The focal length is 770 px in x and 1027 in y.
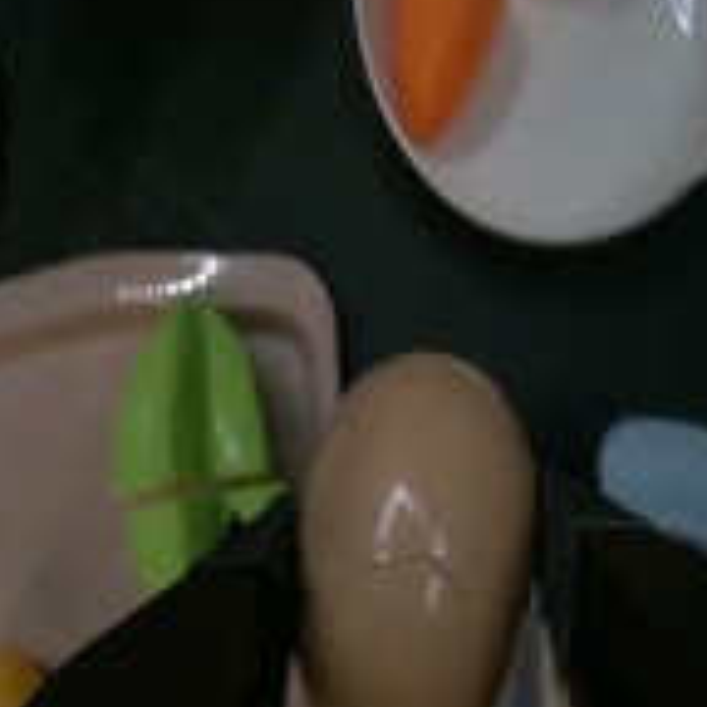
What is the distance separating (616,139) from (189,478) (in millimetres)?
150

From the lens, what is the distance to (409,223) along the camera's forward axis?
253 mm

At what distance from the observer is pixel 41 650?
0.856 ft

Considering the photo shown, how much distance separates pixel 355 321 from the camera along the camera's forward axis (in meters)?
0.253

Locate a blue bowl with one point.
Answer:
[679, 498]

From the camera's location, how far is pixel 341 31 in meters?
0.261

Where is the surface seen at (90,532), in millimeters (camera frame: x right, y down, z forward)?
(-89, 46, 261)

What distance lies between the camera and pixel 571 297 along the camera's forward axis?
9.58 inches

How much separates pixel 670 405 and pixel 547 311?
0.143ft

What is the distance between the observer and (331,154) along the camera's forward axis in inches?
10.17

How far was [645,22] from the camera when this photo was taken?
0.242 m

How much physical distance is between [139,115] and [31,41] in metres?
0.045

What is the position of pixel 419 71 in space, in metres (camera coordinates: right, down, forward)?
(0.020, -0.063, 0.236)

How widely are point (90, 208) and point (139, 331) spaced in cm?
3.7

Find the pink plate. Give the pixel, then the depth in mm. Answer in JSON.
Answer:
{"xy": [51, 419], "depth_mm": 266}

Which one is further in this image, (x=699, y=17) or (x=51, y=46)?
(x=51, y=46)

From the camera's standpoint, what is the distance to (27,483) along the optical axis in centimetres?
26.6
